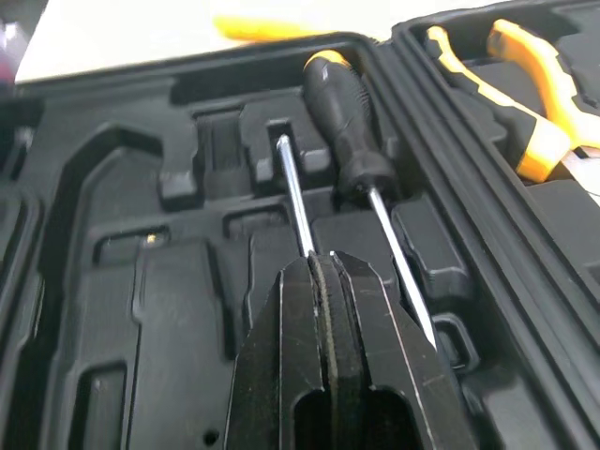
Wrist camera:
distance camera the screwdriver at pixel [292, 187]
0.135 meters.

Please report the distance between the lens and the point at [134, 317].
0.108 meters.

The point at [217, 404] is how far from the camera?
0.094 meters.

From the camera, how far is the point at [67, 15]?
0.285 meters.

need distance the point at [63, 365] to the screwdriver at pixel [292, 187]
0.092 meters.

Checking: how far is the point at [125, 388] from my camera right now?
0.108 meters.

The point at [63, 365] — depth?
0.110 meters.

